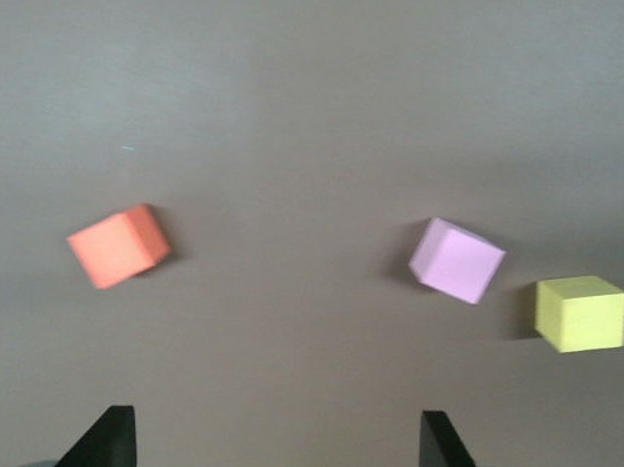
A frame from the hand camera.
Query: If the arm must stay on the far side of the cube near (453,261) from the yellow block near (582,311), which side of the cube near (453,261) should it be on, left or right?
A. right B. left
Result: B. left
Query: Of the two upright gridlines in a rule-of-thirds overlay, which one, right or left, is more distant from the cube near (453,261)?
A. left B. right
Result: A. left
